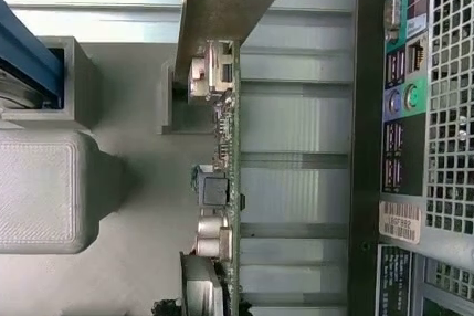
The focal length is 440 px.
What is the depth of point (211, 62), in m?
0.13
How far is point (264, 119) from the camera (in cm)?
24.2
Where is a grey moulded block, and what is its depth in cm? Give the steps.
Pixel: (42, 187)
Edge pixels: (44, 130), (44, 253)
Size in pixels = 253 - 130 = 123 px
Physical size ≈ 2.8 cm
Distance from the camera = focal length × physical size / size in pixels = 440 × 2.8 / 123 = 10.0 cm
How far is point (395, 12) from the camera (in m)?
0.21
